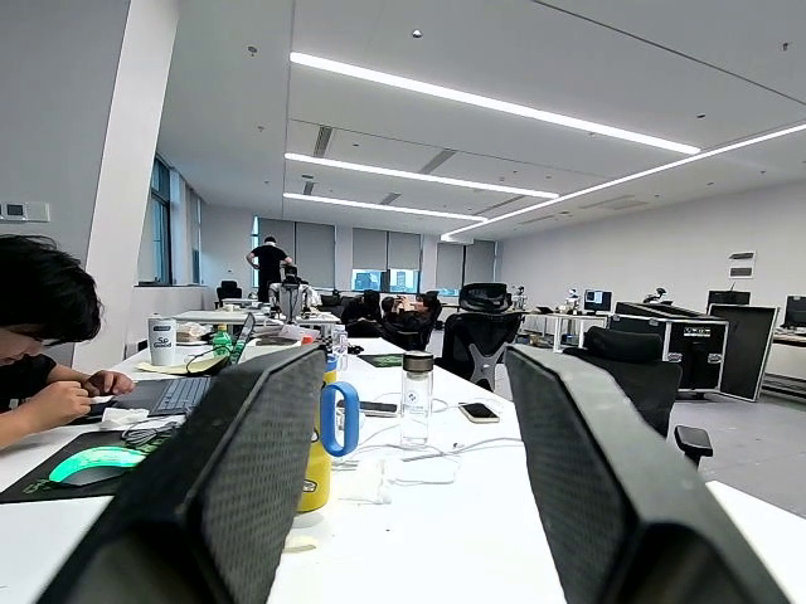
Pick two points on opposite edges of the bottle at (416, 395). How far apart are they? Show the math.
True size ≈ 18.5 cm
Endpoints: (413, 447), (419, 351)
Size in pixels = √((419 - 413)² + (447 - 351)²) = 96 px
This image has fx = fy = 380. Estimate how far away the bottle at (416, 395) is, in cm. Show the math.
Depth = focal length × true size / size in pixels = 380 × 18.5 / 96 = 73.2 cm
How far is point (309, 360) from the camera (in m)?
0.09
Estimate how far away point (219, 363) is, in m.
1.25
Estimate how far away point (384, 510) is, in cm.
52.8
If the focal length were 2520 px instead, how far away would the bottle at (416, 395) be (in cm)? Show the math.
Depth = focal length × true size / size in pixels = 2520 × 18.5 / 96 = 485.6 cm
